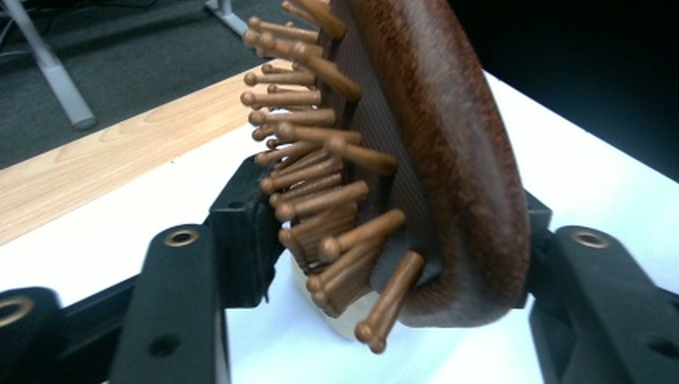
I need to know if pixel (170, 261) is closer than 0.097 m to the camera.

Yes.

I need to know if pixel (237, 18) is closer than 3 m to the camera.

Yes.

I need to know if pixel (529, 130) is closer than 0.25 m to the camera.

No.

